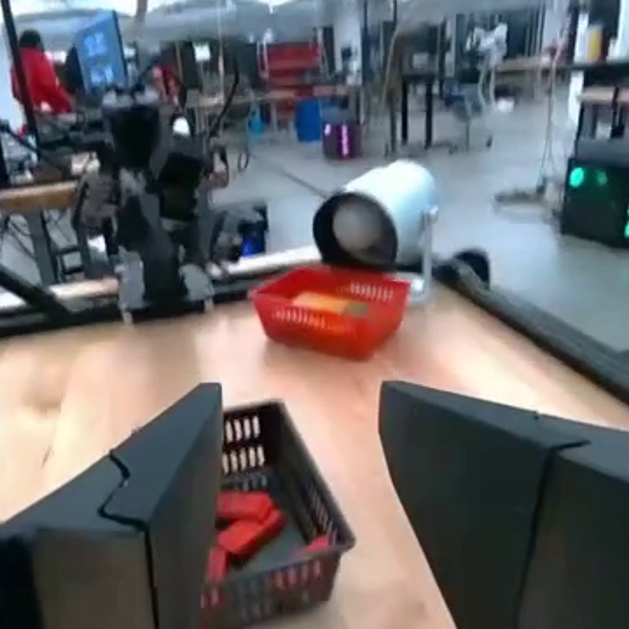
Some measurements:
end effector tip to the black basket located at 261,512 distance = 28.9 cm.
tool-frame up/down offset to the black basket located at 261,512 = 20.0 cm down.
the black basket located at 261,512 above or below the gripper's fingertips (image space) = Below.
